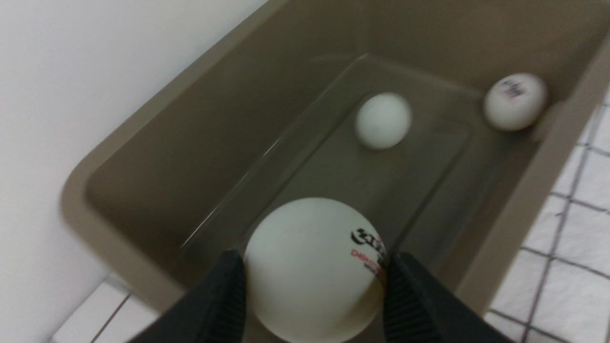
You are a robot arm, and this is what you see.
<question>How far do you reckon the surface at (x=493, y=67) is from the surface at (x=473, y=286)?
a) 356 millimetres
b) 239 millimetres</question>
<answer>b</answer>
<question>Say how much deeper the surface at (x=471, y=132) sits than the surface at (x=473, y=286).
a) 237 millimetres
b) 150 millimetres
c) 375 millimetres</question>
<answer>b</answer>
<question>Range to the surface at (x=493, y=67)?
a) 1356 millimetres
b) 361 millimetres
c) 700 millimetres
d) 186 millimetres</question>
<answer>b</answer>
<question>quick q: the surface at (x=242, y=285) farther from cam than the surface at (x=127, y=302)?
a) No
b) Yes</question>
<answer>a</answer>
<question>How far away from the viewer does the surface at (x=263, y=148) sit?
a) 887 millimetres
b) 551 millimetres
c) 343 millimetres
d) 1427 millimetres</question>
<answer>c</answer>
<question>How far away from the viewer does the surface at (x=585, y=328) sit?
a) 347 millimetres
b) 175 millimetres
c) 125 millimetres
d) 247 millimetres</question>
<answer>d</answer>
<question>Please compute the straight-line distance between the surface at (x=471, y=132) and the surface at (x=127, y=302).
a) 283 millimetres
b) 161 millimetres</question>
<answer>a</answer>
